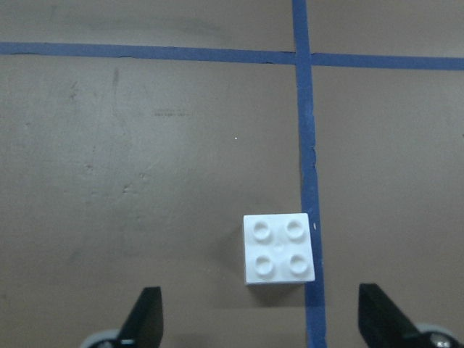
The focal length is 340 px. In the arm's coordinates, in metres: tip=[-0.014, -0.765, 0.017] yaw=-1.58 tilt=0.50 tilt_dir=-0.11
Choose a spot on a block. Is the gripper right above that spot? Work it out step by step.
Block: pixel (279, 249)
Going straight down, the gripper lands at: (256, 297)
Gap right in the picture ≈ 0.010 m
Gap up in the picture ≈ 0.020 m
Picture right, in the arm's axes = (cos(yaw), sin(yaw)) = (cos(-1.58), sin(-1.58)) = (-0.009, -1.000)
Picture up, in the arm's axes = (-sin(yaw), cos(yaw)) = (1.000, -0.009)
Move = gap right × picture right + gap up × picture up = 0.010 × (-0.009, -1.000) + 0.020 × (1.000, -0.009) = (0.020, -0.010) m
Target = tip + move = (-0.014, -0.765) + (0.020, -0.010) = (0.006, -0.775) m
Length of the move = √(0.020² + (-0.010)²) = 0.022 m
Lined up (within 0.02 m)? 0.022 ≥ 0.02, so no
